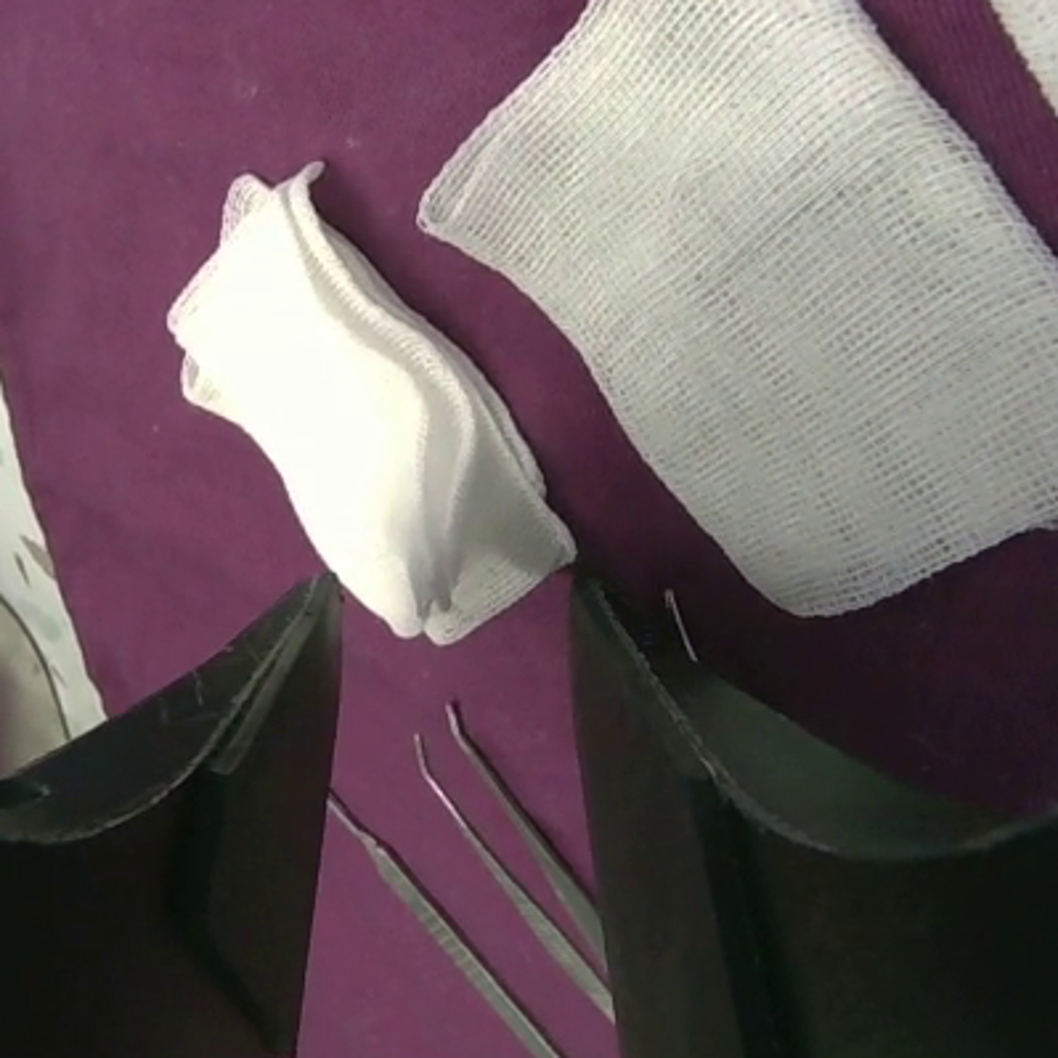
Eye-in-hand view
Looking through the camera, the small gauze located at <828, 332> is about 10.4 cm away.
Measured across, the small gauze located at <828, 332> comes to 6.6 cm.
